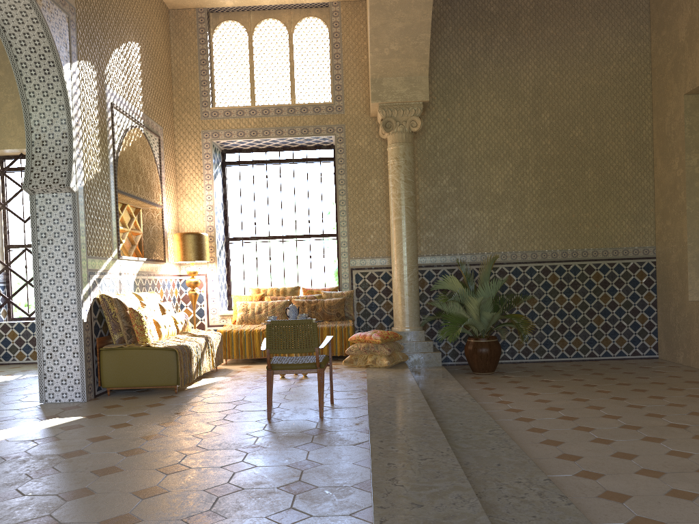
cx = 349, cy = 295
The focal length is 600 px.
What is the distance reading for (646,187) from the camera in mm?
13628

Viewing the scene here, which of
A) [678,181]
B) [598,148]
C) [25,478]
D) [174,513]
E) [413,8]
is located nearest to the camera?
[174,513]

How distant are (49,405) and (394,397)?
501cm

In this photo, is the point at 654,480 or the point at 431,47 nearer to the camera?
the point at 654,480

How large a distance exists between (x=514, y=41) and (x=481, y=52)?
0.77 metres

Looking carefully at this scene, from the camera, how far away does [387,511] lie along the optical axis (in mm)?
4312

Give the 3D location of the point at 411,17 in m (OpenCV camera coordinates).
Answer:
(1.20, -5.39, 11.71)

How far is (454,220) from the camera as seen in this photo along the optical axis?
1374 cm

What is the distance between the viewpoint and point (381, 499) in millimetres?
4559

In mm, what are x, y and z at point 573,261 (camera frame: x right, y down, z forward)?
(5083, -773, 13700)

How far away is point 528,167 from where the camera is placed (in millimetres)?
13663

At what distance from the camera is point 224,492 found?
483 centimetres

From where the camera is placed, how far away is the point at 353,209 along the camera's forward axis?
1378 cm

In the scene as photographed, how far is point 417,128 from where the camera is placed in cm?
1274

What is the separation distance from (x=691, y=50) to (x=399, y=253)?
6970 millimetres

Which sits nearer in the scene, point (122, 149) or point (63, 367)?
point (63, 367)

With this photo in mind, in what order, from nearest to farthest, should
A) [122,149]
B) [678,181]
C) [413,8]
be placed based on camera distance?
1. [122,149]
2. [413,8]
3. [678,181]

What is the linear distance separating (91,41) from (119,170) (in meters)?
2.09

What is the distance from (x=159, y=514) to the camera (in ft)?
14.5

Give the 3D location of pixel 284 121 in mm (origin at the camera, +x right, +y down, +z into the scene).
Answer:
(-1484, -3963, 13762)

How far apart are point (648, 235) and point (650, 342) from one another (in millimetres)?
2428

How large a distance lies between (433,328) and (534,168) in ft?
14.1
